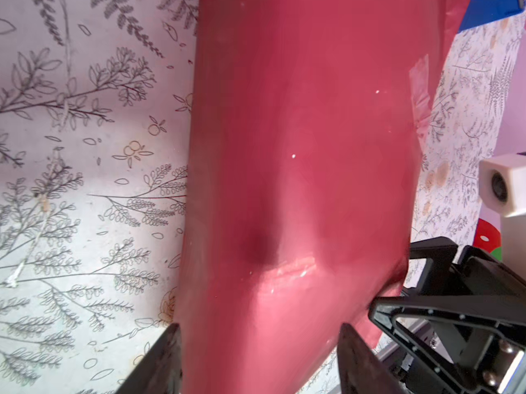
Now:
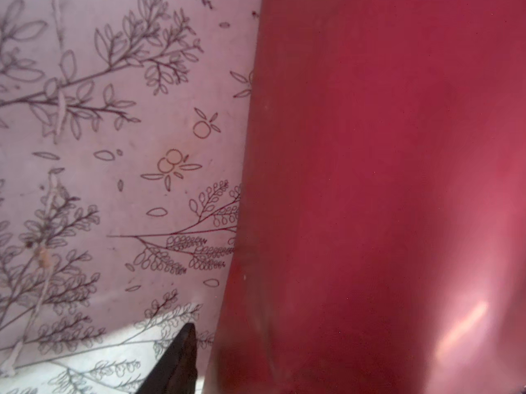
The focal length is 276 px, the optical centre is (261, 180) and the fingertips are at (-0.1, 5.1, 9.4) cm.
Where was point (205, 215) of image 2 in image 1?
[154, 187]
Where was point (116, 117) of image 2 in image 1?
[98, 118]
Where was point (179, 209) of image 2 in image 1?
[137, 181]
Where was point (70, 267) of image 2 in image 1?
[61, 213]
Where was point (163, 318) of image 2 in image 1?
[122, 258]
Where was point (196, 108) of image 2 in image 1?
[151, 116]
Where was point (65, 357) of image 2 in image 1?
[51, 278]
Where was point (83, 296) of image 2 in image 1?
[68, 235]
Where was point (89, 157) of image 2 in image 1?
[80, 142]
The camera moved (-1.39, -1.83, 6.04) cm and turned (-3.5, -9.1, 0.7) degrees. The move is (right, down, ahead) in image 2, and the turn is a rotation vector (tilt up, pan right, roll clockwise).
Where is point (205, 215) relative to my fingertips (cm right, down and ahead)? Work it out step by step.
Same point in image 1: (154, 187)
Lens distortion: small
With the camera's turn undone = (154, 187) rotated by (3.5, 9.1, -0.7) degrees = (202, 171)
Parallax in y = 171 − 215 = -44 px
Pixels from centre = 171 − 180 = -9 px
Depth = (focal length × move down − pixels from centre × move ahead) / parallax = (276 × (-1.83) − (-9) × 6.04) / (-44) = (-505.08 − (-54.36)) / (-44) = -450.72 / (-44) = 10.2 cm
Right of the camera = (x − centre x) × depth / focal length = (205 − 261) × 10.2 / 276 = -2.1 cm
Down from the camera = (y − centre y) × depth / focal length = (215 − 180) × 10.2 / 276 = 1.3 cm
Offset = (right, down, depth) − fingertips = (-2.1, 1.3, 10.2) − (-0.1, 5.1, 9.4) = (-2.0, -3.8, 0.8) cm
Between the fingers? no
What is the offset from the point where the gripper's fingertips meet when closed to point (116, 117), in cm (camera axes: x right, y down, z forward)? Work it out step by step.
Same point in image 1: (98, 118)
Lens distortion: small
With the camera's turn undone = (98, 118) rotated by (3.5, 9.1, -0.7) degrees = (150, 107)
Parallax in x = 150 − 116 = 34 px
Pixels from centre = 150 − 261 = -111 px
Depth = (focal length × move right − pixels from centre × move ahead) / parallax = (276 × (-1.39) − (-111) × 6.04) / 34 = (-383.64 − (-670.44)) / 34 = 286.8 / 34 = 8.4 cm
Right of the camera = (x − centre x) × depth / focal length = (116 − 261) × 8.4 / 276 = -4.4 cm
Down from the camera = (y − centre y) × depth / focal length = (117 − 180) × 8.4 / 276 = -1.9 cm
Offset = (right, down, depth) − fingertips = (-4.4, -1.9, 8.4) − (-0.1, 5.1, 9.4) = (-4.3, -7.0, -1.0) cm
Between the fingers? no
